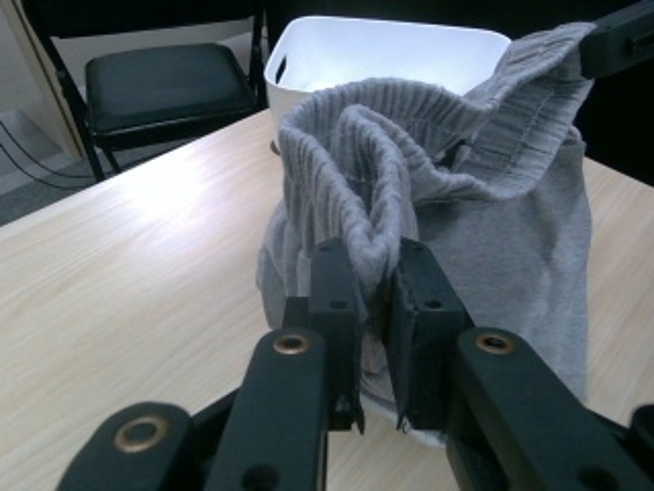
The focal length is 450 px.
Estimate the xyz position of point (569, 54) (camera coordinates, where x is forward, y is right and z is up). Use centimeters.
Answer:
(21.6, 11.8, 9.4)

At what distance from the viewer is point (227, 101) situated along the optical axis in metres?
1.06

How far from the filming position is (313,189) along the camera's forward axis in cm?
13.1

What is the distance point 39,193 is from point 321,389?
1.65 meters

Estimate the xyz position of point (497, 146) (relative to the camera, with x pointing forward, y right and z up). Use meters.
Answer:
(0.206, 0.079, 0.046)

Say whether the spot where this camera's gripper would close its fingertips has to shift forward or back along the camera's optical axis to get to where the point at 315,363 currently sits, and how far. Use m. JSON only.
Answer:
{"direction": "back", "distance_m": 0.047}

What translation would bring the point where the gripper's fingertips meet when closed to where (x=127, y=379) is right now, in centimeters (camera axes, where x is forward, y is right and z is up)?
(20.7, -15.4, -9.0)

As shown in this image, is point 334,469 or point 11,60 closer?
point 334,469

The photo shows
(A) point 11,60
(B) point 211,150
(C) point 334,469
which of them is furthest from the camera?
(A) point 11,60

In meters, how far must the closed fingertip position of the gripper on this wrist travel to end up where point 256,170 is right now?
0.40

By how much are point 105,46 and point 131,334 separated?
1270mm

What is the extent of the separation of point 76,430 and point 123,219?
0.21 metres

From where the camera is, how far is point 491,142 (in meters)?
0.21

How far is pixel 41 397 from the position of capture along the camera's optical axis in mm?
309

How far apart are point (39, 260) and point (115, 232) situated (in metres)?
0.07

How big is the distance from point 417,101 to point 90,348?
30.2cm

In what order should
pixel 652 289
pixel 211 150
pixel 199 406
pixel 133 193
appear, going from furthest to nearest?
pixel 211 150
pixel 133 193
pixel 652 289
pixel 199 406

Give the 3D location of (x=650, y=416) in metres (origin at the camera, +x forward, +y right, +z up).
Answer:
(0.058, 0.043, -0.023)

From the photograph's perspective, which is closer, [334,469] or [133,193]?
[334,469]

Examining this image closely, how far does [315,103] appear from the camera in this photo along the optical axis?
16.2cm

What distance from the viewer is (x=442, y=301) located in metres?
0.08

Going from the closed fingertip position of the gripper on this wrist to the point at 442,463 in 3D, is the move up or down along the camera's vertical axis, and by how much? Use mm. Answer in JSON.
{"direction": "down", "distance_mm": 135}

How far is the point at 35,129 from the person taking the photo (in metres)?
1.65

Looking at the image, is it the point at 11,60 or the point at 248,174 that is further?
the point at 11,60

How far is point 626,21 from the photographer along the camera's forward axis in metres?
0.21

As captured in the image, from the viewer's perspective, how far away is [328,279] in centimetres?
8.8

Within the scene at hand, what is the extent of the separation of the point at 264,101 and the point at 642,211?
0.88 metres
